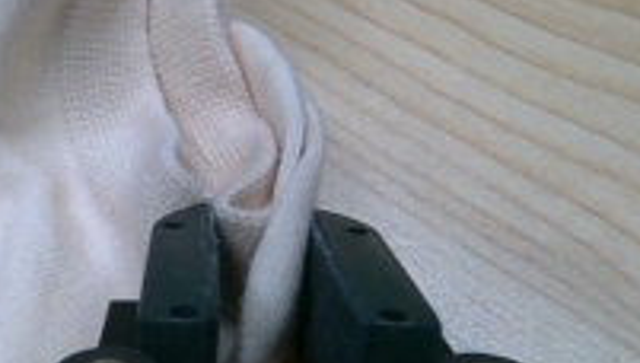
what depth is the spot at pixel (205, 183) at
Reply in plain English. The distance between the lens and the spot at pixel (205, 183) is 10.3 cm.
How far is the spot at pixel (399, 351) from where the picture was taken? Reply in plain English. The camera sees the spot at pixel (399, 351) at a depth of 7.1 cm.
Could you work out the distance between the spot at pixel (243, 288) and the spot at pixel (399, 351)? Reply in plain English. The straight-line distance between the spot at pixel (243, 288) and the spot at pixel (399, 351) is 3.1 cm.
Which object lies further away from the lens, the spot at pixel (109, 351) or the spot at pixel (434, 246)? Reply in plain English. As for the spot at pixel (109, 351) and the spot at pixel (434, 246), the farther away is the spot at pixel (434, 246).
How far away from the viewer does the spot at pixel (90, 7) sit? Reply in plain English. Along the camera's viewing axis, the spot at pixel (90, 7) is 10.4 cm out.
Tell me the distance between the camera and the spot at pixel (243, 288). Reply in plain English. By my estimate, the spot at pixel (243, 288) is 9.6 cm from the camera.
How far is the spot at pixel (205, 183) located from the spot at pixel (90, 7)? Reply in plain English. distance from the spot at pixel (205, 183) to the spot at pixel (90, 7) is roughly 3.2 cm
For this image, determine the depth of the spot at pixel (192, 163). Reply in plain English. From the viewpoint of this photo, the spot at pixel (192, 163) is 10.6 cm away.
